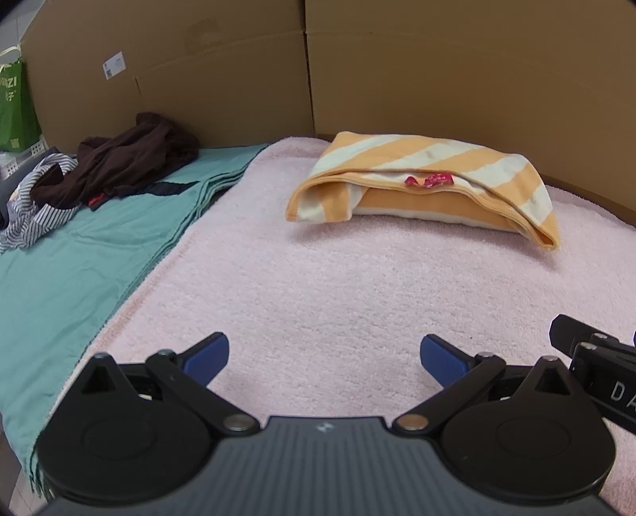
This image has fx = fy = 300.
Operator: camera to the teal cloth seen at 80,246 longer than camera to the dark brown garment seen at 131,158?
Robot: No.
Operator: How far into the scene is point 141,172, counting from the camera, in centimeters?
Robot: Roughly 36 centimeters from the viewpoint.
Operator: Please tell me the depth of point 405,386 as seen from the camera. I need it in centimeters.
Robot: Approximately 15 centimeters.
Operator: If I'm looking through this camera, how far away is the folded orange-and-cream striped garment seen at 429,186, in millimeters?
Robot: Around 227 millimeters.
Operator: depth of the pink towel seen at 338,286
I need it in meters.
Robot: Somewhere near 0.21 meters.
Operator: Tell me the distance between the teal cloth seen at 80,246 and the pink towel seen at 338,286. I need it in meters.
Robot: approx 0.33 meters
